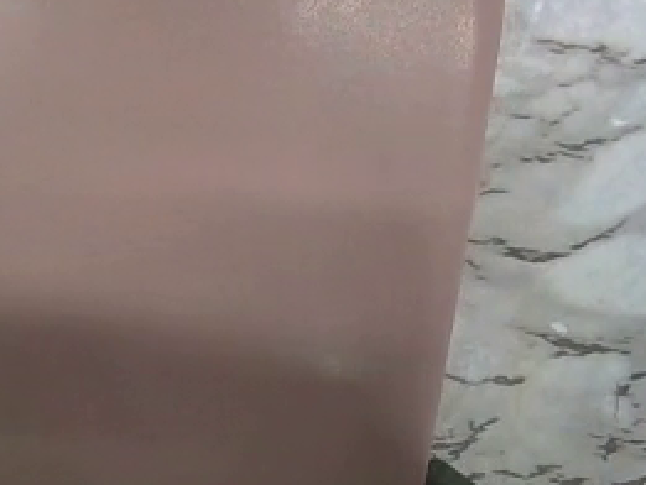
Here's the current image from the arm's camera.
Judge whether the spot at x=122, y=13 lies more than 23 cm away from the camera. No.
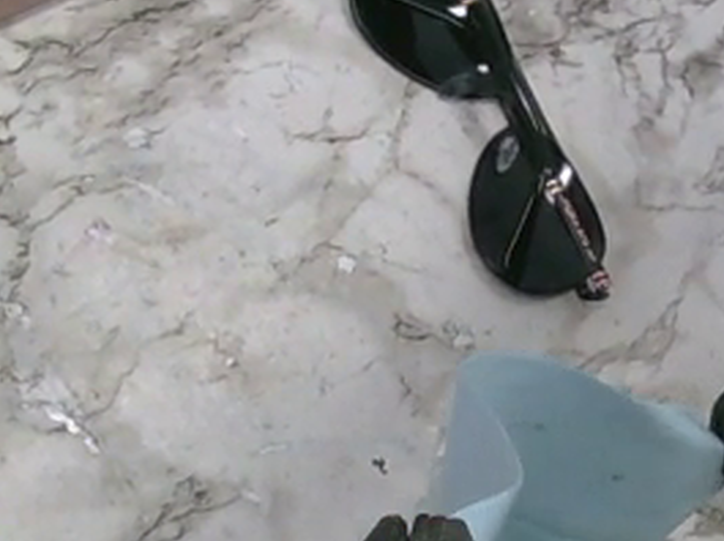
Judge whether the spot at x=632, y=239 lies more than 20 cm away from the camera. Yes.
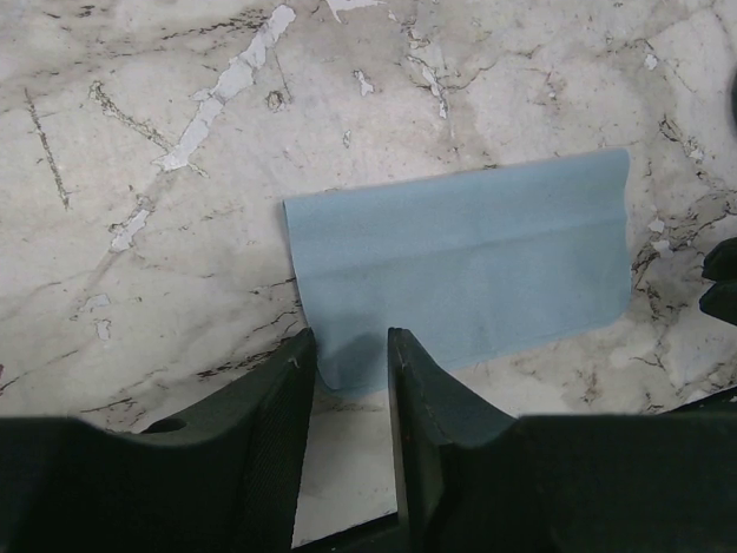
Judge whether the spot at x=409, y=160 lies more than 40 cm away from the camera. No.
